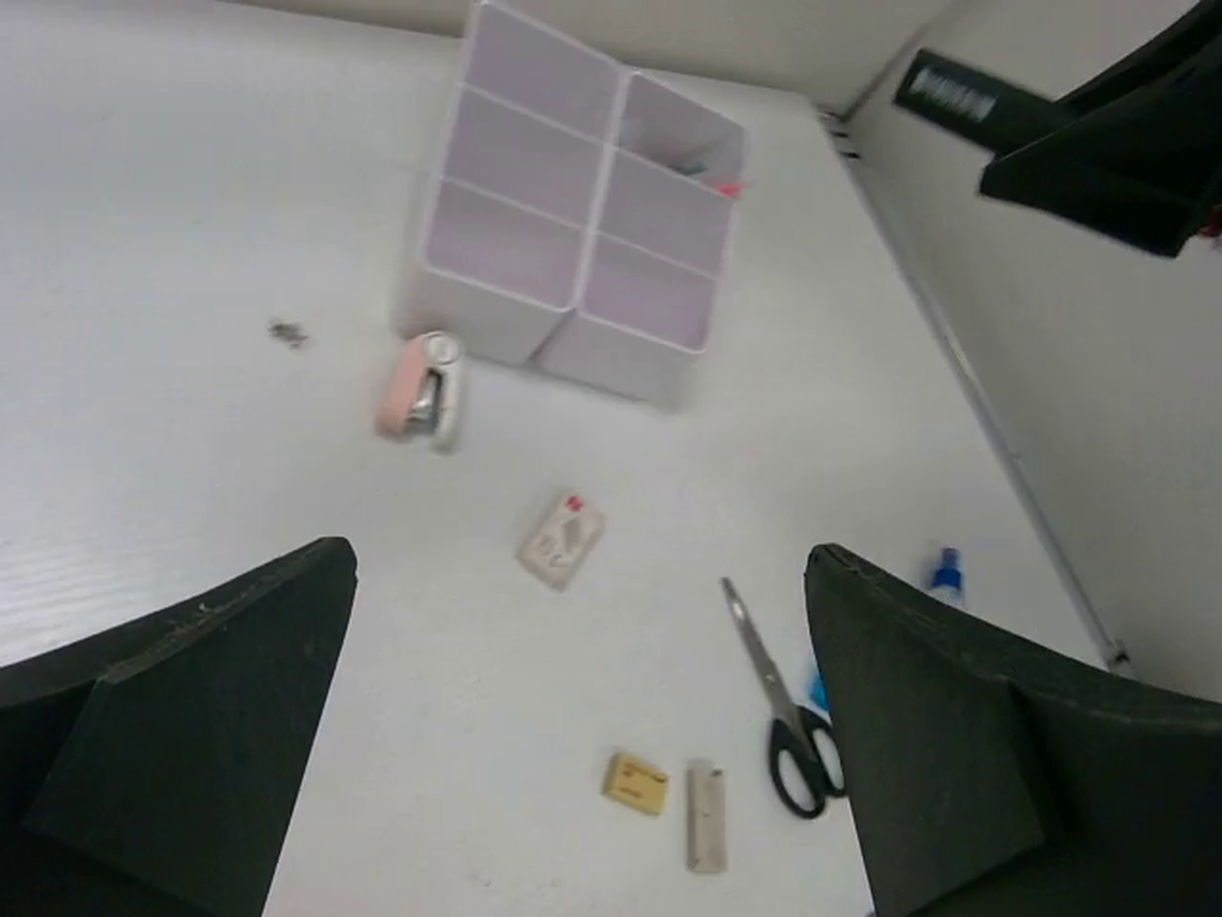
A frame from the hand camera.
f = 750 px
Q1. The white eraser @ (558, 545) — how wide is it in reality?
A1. Just about 1.3 inches.

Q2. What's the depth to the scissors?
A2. It's roughly 18.7 inches from the lens.

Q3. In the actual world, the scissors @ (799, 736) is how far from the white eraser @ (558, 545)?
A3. Best guess: 7.9 inches.

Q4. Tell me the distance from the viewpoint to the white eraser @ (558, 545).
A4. 17.3 inches from the camera.

